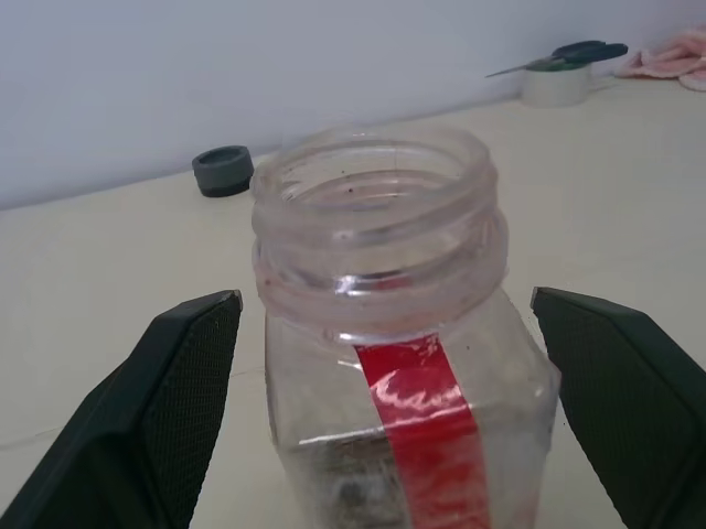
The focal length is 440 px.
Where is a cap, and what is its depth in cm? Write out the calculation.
Pixel: (224, 170)
Edge pixels: (197, 179), (252, 163)
Apparent size = √((252 − 197)² + (179 − 163)²) = 57 px
Real size ≈ 6.1 cm
Distance from the camera = focal length × real size ÷ apparent size = 440 × 6.1 ÷ 57 = 47.1 cm
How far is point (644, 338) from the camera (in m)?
0.070
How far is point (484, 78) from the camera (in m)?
0.603
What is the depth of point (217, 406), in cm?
8.5
